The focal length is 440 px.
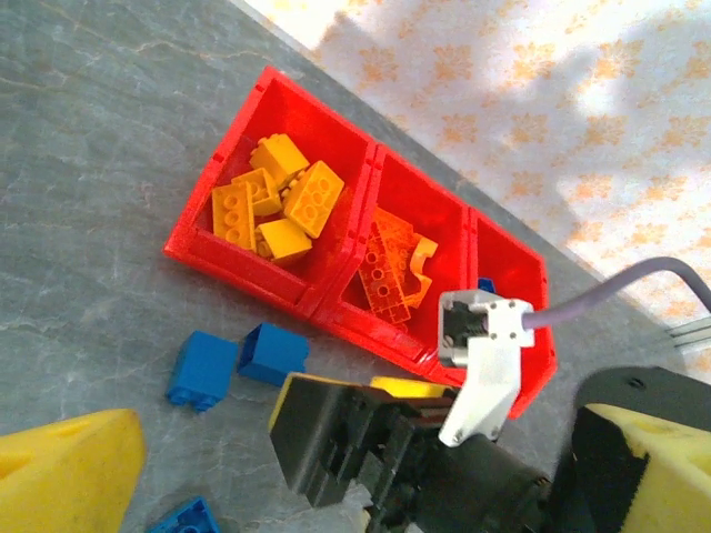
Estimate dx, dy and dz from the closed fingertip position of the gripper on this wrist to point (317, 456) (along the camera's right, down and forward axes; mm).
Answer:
(-17, 56, 116)

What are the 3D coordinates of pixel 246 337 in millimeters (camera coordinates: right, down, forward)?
(-81, 54, 339)

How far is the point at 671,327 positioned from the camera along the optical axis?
84.0 cm

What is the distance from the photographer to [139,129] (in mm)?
366

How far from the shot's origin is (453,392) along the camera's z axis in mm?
287

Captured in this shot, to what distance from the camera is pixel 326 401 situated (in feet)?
0.683

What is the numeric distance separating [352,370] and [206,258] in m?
0.160

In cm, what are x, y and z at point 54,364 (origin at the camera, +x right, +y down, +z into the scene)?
(-18.0, 5.9, 26.3)

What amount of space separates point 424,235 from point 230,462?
29.4 centimetres

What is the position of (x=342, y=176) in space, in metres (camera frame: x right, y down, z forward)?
(-0.007, -0.088, 0.422)

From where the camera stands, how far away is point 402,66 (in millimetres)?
561

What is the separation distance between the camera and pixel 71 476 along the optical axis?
0.074m

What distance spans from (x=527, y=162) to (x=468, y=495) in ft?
1.806

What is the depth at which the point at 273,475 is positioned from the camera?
1.009ft

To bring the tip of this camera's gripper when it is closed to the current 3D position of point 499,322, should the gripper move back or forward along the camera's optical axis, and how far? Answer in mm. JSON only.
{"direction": "forward", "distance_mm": 115}

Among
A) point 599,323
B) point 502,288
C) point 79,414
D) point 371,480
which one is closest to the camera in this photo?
point 371,480

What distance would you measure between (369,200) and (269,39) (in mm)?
287

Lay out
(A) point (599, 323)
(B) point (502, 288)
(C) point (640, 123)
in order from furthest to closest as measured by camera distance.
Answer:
(A) point (599, 323) > (C) point (640, 123) > (B) point (502, 288)

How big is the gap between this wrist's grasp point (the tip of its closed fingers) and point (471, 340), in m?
0.126

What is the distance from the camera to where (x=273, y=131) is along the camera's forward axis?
0.412 metres

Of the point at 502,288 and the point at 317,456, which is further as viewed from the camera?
the point at 502,288

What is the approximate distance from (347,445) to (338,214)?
209 mm

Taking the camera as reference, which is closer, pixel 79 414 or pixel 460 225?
pixel 79 414

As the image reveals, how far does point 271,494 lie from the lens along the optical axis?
302 millimetres

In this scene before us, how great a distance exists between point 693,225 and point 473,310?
0.650m

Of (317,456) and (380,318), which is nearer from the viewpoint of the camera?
(317,456)

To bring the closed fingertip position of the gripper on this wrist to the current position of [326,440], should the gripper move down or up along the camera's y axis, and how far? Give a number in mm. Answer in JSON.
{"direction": "down", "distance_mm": 48}
